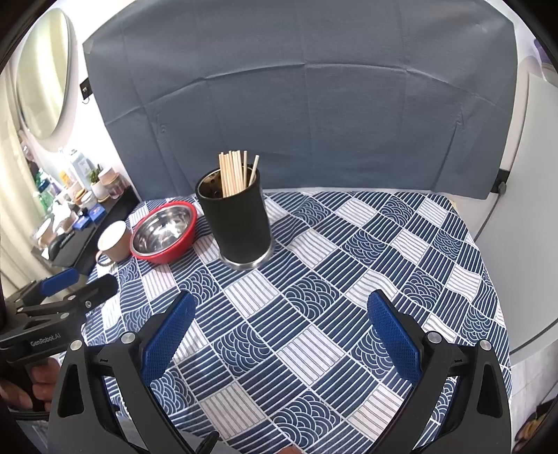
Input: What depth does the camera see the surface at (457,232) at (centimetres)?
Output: 38.4 centimeters
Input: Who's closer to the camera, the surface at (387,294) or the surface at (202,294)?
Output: the surface at (387,294)
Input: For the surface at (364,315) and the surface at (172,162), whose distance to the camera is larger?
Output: the surface at (172,162)
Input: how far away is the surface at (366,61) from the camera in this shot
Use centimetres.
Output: 29.1 centimeters
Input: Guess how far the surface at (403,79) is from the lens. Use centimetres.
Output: 29.7 centimeters
